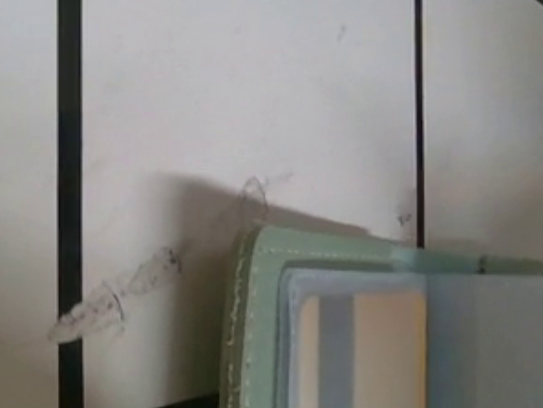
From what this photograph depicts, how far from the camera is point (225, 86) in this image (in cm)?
11.3

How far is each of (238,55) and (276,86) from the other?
0.011 m

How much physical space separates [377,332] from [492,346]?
0.026m

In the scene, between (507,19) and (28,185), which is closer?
(28,185)

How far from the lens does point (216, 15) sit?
0.112 metres

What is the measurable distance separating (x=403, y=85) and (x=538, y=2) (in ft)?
0.336

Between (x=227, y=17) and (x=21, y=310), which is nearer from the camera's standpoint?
(x=21, y=310)

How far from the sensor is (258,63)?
12.0 centimetres

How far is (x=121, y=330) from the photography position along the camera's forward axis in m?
0.094

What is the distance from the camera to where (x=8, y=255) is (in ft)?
0.262

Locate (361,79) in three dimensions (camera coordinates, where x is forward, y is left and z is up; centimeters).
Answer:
(14.8, -1.7, 2.4)

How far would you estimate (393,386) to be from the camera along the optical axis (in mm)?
135

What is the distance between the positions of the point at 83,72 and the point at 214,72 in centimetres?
2.6

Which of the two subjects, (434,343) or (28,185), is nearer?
(28,185)

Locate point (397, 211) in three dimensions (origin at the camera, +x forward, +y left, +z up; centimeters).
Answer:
(16.0, -2.6, -0.2)

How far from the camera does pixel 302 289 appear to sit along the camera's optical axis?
4.37 inches

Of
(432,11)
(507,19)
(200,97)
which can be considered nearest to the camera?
(200,97)

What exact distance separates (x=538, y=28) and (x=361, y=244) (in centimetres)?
14.5

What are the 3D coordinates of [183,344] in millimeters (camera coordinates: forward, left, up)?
(104, 13, -20)

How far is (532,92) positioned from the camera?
9.23 inches

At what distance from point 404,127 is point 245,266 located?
0.073 metres

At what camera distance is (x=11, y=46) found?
8.1cm

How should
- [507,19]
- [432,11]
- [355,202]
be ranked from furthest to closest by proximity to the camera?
1. [507,19]
2. [432,11]
3. [355,202]
